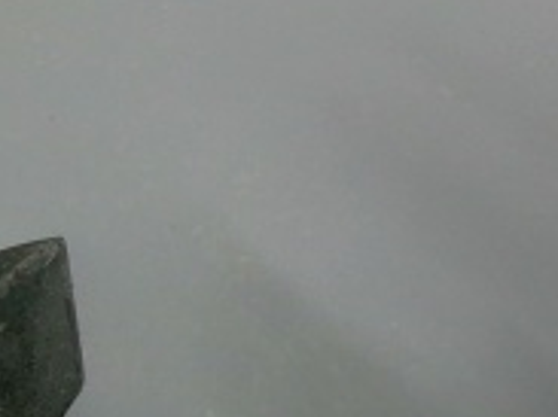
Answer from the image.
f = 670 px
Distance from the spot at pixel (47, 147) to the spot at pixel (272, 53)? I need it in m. 0.057
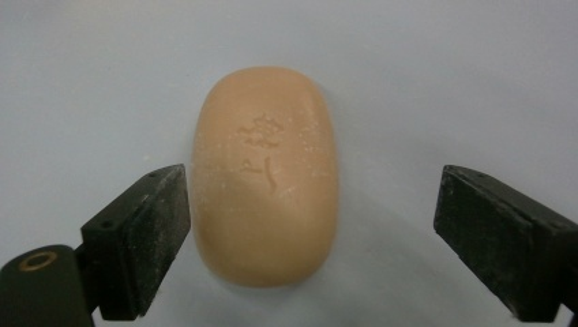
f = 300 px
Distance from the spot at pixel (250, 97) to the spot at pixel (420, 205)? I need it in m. 0.083
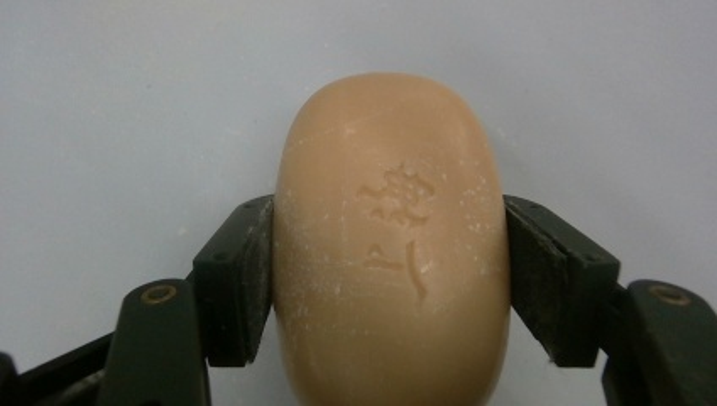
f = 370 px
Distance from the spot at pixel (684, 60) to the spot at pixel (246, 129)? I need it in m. 0.176
